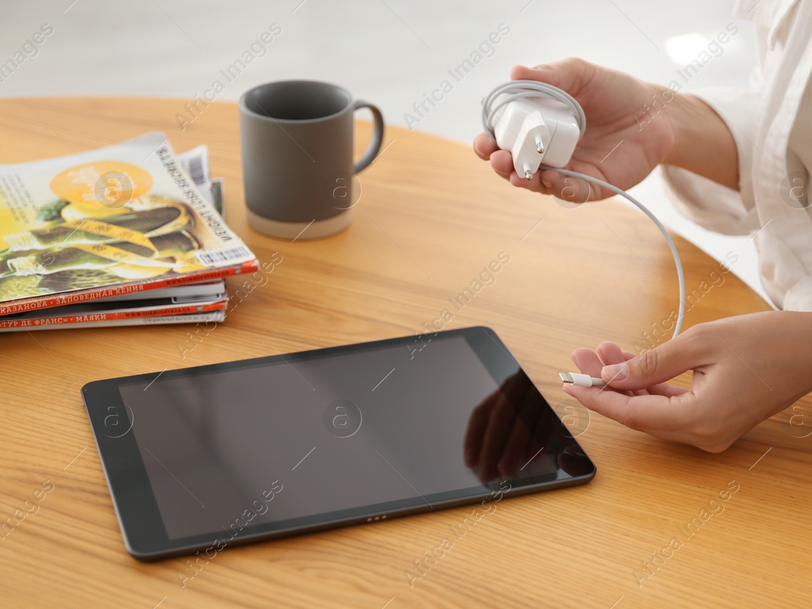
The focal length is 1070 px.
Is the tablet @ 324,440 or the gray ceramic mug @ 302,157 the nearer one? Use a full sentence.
Of the gray ceramic mug @ 302,157 and the tablet @ 324,440, the one nearer the lens is the tablet.
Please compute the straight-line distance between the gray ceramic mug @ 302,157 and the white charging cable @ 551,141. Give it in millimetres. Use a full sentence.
The vector from the gray ceramic mug @ 302,157 to the white charging cable @ 551,141 has a length of 157 mm.
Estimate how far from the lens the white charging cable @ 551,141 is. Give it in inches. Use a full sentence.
The white charging cable @ 551,141 lies at roughly 24.6 in from the camera.
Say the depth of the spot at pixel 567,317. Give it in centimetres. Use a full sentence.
The distance between the lens and the spot at pixel 567,317 is 64.1 cm.
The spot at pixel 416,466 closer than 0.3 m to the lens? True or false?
False
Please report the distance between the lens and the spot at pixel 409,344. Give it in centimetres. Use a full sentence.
The range from the camera to the spot at pixel 409,344 is 59.7 cm.
